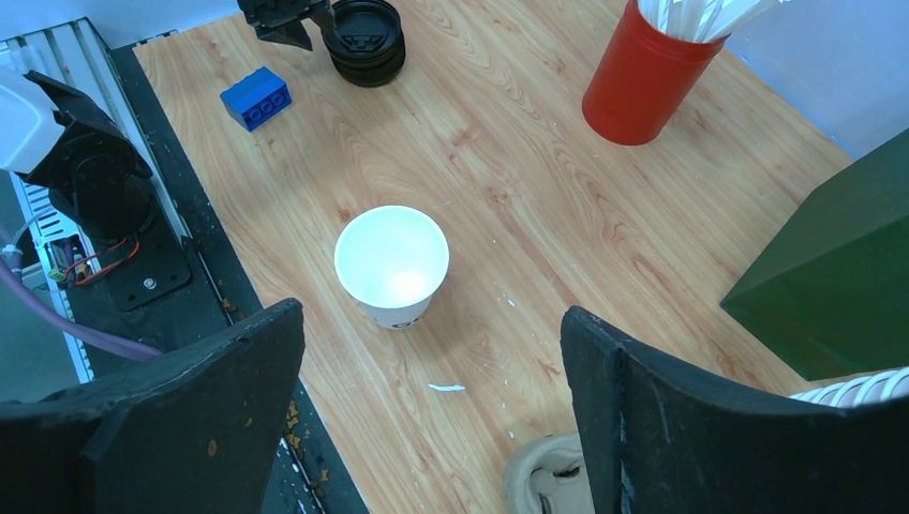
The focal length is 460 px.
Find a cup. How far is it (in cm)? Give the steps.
Location: (652, 66)
Opposite edges: (601, 58), (684, 96)
Span in pixels = sqrt((684 - 601)^2 + (96 - 58)^2) = 91 px
Physical span ≈ 9.8 cm
Distance from the camera = focal length * physical span / span in pixels = 460 * 9.8 / 91 = 49.5 cm
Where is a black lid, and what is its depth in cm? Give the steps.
Location: (368, 53)
Opposite edges: (325, 43), (403, 43)
Span in pixels = 403 - 325 = 78 px
Physical span ≈ 8.9 cm
Distance from the camera = focal length * physical span / span in pixels = 460 * 8.9 / 78 = 52.5 cm
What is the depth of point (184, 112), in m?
0.535
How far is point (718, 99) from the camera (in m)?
0.609
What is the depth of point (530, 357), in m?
0.447
